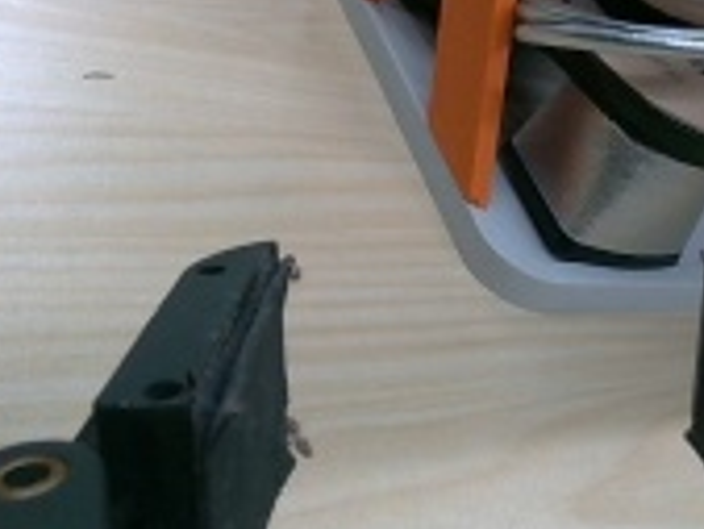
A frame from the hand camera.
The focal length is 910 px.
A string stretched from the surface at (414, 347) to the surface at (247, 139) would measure 8 cm.
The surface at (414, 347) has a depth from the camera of 23 cm.
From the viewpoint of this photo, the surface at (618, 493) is 22 cm away.
